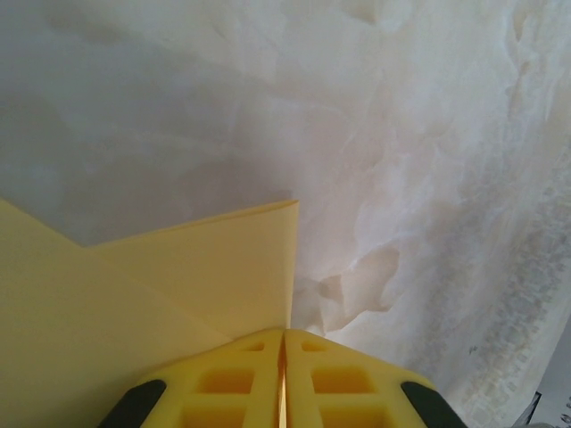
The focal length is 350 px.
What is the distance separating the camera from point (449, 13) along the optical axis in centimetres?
9.6

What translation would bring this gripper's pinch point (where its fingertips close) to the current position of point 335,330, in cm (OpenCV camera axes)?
(1.6, 0.1, 1.6)

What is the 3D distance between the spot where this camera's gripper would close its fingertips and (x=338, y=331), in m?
0.025

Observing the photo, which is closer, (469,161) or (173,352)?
(173,352)

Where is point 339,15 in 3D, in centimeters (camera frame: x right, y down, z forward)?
(1.2, -4.2, 7.2)

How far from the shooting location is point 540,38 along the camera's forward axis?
14.0 cm

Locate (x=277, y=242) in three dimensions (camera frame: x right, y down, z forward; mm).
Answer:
(0, 6, 79)

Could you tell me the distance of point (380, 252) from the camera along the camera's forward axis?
0.112 metres

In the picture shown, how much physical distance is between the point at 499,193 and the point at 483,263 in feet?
0.130

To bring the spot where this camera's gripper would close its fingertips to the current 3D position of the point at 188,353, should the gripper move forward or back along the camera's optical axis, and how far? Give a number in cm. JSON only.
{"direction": "back", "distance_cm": 2.1}

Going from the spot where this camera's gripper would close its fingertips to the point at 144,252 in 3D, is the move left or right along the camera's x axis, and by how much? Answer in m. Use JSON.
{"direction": "left", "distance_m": 0.024}

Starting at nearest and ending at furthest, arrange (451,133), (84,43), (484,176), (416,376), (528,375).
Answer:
(84,43) → (416,376) → (451,133) → (484,176) → (528,375)

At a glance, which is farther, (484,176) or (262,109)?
(484,176)

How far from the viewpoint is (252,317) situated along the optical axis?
0.266 feet

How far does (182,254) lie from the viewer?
6.5 cm

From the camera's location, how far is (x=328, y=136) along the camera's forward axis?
81mm

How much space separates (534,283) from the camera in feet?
0.934

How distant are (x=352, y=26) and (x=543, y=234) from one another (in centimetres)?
25.5

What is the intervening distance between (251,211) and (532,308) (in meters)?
0.346

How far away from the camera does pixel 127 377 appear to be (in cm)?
6.6

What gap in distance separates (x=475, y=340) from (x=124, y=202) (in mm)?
237

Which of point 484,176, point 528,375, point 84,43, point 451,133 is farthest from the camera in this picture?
point 528,375

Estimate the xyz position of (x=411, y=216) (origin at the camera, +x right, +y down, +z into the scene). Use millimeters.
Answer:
(44, 0, 118)

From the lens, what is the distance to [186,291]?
68mm

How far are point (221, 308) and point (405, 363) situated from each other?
117 mm

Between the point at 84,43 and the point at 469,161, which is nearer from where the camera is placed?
the point at 84,43

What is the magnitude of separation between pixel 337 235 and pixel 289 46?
0.049m
